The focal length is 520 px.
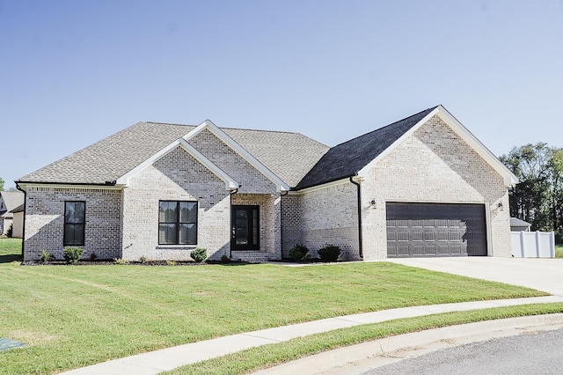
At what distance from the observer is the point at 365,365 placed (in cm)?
725

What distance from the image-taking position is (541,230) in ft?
229

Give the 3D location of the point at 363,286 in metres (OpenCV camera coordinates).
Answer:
(2.22, 2.67, 14.05)

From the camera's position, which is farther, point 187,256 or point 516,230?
point 516,230

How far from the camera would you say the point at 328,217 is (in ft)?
76.9

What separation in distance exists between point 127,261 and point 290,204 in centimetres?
894

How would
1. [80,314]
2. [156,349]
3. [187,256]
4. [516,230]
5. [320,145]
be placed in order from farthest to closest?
[516,230]
[320,145]
[187,256]
[80,314]
[156,349]

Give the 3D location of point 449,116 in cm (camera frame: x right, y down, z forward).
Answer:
(728, -308, 2261)

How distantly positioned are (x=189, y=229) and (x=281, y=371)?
15.5m

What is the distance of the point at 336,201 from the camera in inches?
903

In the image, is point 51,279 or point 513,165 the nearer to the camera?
point 51,279

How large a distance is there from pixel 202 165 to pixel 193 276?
7.39 m

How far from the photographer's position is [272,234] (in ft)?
78.6

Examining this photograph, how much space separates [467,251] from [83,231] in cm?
1655

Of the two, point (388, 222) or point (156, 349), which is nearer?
point (156, 349)

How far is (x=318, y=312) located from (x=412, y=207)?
12.9 metres

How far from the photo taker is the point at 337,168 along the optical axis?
24.1 metres

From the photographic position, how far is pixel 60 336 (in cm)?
798

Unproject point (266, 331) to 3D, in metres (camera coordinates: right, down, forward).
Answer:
(-0.25, 2.46, 8.90)

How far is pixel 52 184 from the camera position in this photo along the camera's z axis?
69.8 feet

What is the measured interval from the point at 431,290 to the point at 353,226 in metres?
8.22

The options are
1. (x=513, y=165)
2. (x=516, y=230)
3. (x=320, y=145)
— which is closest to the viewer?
(x=320, y=145)

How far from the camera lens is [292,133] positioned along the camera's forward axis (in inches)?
1268
